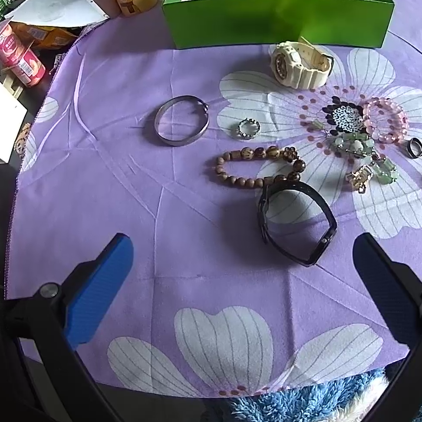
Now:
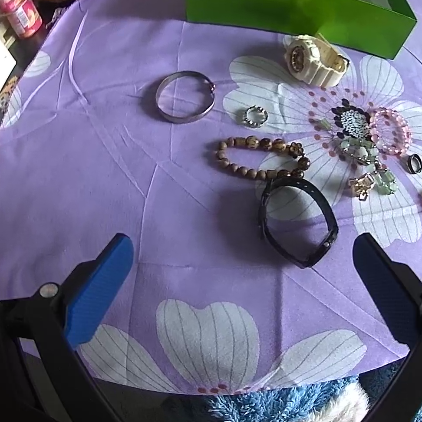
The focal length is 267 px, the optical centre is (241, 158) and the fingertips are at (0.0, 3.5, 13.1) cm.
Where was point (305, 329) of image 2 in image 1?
[318, 327]
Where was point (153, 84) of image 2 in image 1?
[151, 113]
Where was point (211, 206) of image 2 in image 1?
[215, 218]
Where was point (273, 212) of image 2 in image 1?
[274, 217]
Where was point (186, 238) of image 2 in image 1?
[195, 250]
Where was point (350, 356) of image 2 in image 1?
[366, 350]
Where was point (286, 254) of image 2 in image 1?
[290, 255]
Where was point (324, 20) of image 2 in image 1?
[304, 23]
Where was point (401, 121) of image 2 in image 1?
[395, 108]
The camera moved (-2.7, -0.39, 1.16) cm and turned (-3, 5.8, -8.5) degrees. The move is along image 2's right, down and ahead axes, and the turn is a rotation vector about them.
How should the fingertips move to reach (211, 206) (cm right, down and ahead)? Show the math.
Same point in image 1: (215, 218)
Lens distortion: small
Without the rotation = (215, 218) rotated by (3, -5.8, 8.5) degrees = (180, 198)
Parallax in x = 180 - 211 = -31 px
Pixels from centre = 180 - 241 = -61 px
Depth = (focal length * move right - pixels from centre * move ahead) / parallax = (267 * (-2.7) - (-61) * 1.16) / (-31) = (-720.9 - (-70.76)) / (-31) = -650.14 / (-31) = 21.0 cm
Right of the camera = (x - centre x) * depth / focal length = (211 - 241) * 21.0 / 267 = -2.4 cm
Down from the camera = (y - centre y) * depth / focal length = (206 - 158) * 21.0 / 267 = 3.8 cm
Offset = (right, down, depth) - fingertips = (-2.4, 3.8, 21.0) - (0.0, 3.5, 13.1) = (-2.4, 0.3, 7.9) cm
If I closed now, would that point be between the fingertips? no
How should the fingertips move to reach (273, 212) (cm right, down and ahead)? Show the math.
Same point in image 1: (274, 217)
Lens distortion: small
Without the rotation = (274, 217) rotated by (3, -5.8, 8.5) degrees = (239, 204)
Parallax in x = 239 - 273 = -34 px
Pixels from centre = 239 - 241 = -2 px
Depth = (focal length * move right - pixels from centre * move ahead) / parallax = (267 * (-2.7) - (-2) * 1.16) / (-34) = (-720.9 - (-2.32)) / (-34) = -718.58 / (-34) = 21.1 cm
Right of the camera = (x - centre x) * depth / focal length = (273 - 241) * 21.1 / 267 = 2.5 cm
Down from the camera = (y - centre y) * depth / focal length = (212 - 158) * 21.1 / 267 = 4.3 cm
Offset = (right, down, depth) - fingertips = (2.5, 4.3, 21.1) - (0.0, 3.5, 13.1) = (2.5, 0.8, 8.0) cm
If I closed now, would that point be between the fingertips? no
